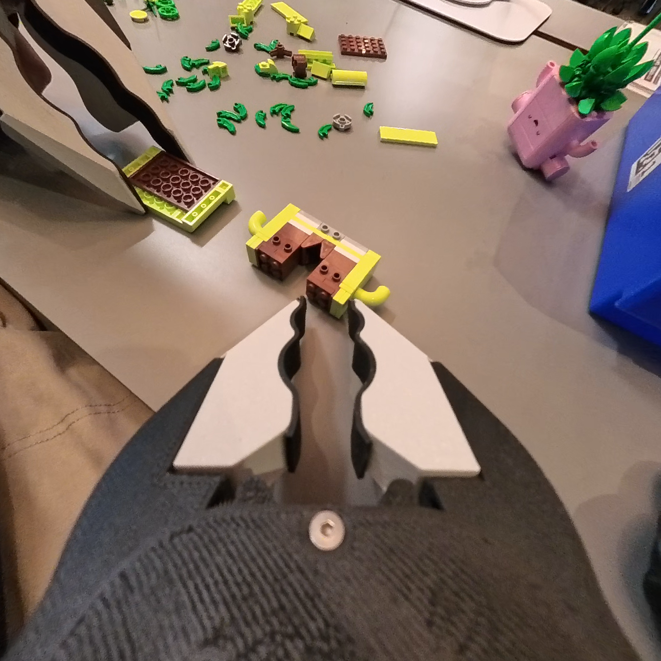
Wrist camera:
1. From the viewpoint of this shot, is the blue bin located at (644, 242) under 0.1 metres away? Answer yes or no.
No.
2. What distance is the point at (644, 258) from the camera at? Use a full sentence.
The point at (644, 258) has a depth from the camera of 0.157 metres.
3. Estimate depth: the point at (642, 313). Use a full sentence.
The depth at the point at (642, 313) is 0.151 metres.
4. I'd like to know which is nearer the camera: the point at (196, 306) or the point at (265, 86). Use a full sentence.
Comparing the point at (196, 306) with the point at (265, 86), the nearer to the camera is the point at (196, 306).
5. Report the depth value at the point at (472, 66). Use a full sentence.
From the viewpoint of this photo, the point at (472, 66) is 0.315 metres away.
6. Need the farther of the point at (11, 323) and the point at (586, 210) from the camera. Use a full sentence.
As for the point at (11, 323) and the point at (586, 210), the farther away is the point at (586, 210).
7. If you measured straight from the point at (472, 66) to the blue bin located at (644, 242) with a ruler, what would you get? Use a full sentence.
A string stretched from the point at (472, 66) to the blue bin located at (644, 242) would measure 0.282 metres.
